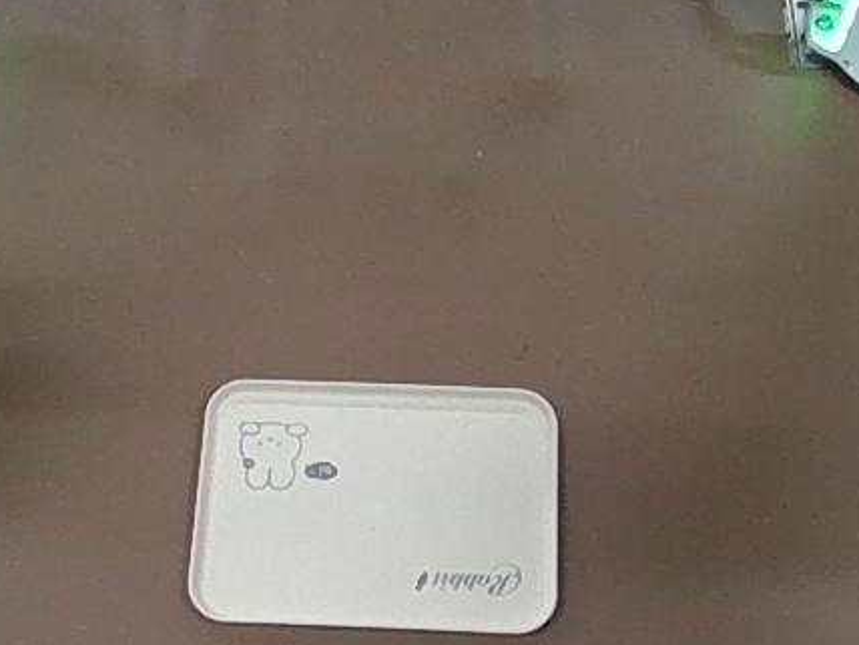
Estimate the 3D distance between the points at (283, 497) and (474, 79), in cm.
46.0
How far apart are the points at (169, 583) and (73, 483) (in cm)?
12.8
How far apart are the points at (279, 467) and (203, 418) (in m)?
0.08
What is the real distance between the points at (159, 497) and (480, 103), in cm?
49.2
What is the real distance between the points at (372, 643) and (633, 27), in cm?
67.9
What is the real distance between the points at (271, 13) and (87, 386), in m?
0.43
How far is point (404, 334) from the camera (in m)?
1.19
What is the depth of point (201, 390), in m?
1.18
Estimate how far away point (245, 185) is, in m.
1.24
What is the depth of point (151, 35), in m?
1.31
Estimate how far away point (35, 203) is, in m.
1.24
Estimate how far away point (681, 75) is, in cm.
128.1
